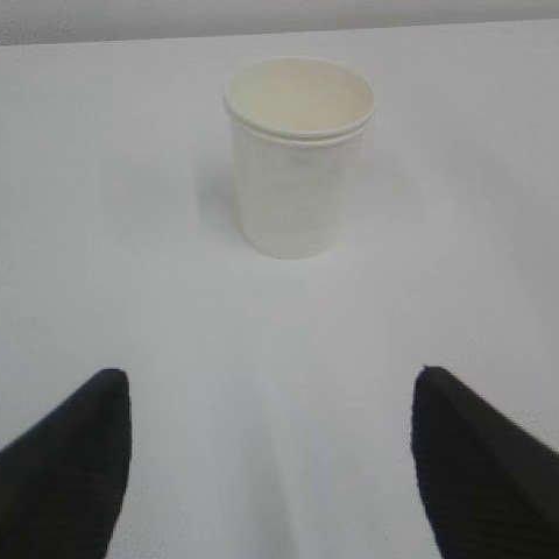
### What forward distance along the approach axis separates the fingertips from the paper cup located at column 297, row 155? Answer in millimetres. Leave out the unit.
151

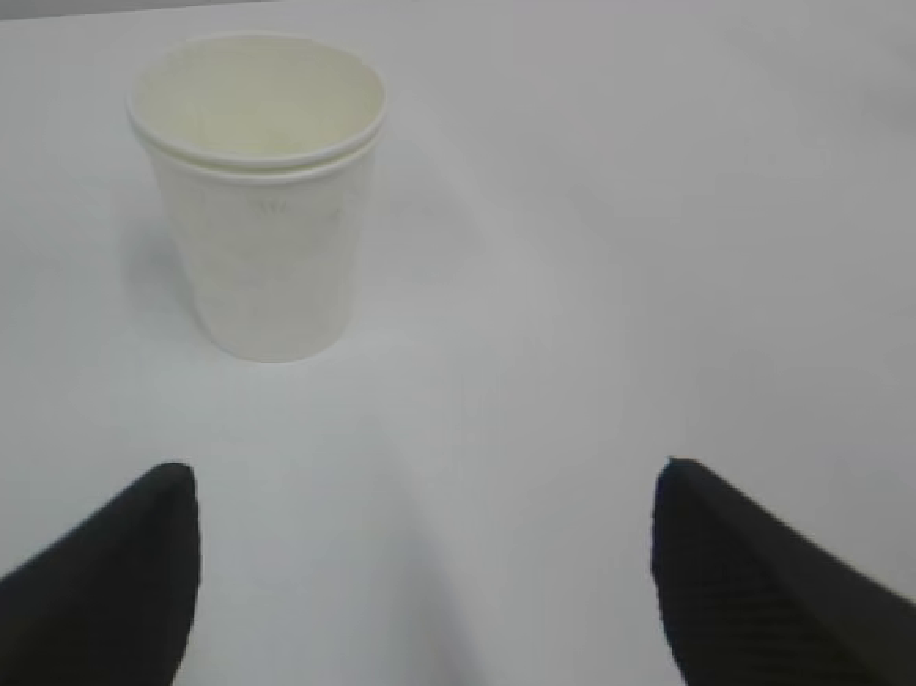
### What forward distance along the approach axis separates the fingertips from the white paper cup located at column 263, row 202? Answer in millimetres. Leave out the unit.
98

